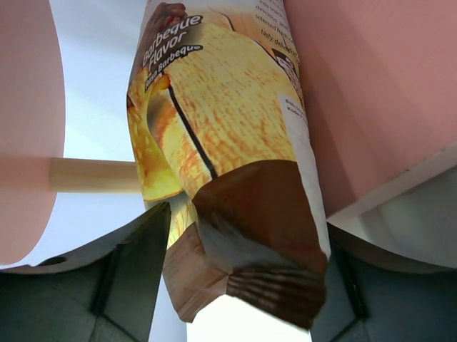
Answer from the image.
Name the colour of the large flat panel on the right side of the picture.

Pink

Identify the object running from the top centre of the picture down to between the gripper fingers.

A barbeque flavor snack bag

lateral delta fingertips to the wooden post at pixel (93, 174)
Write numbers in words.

eleven centimetres to the left

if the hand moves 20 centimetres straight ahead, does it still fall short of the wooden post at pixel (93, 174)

no

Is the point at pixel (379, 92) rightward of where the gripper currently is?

yes

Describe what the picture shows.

A barbeque flavor snack bag with a brown end sits between dark gripper fingers, with pink panels on either side and a short wooden rod at the left.

